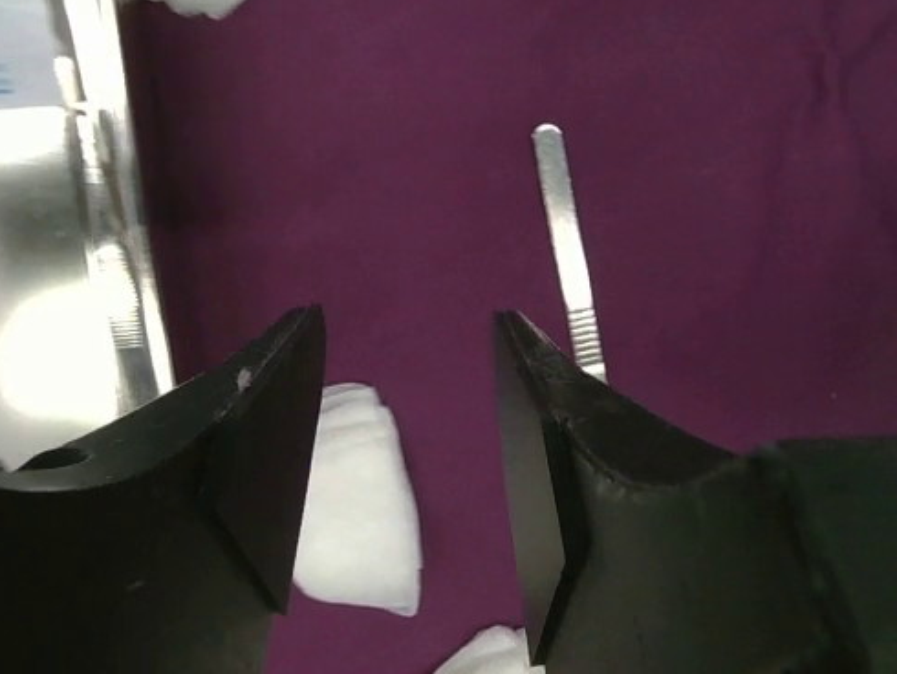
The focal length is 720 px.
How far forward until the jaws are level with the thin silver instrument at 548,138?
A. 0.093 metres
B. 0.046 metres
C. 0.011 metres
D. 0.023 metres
A. 0.093 metres
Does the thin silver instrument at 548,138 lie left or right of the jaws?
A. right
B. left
A. right
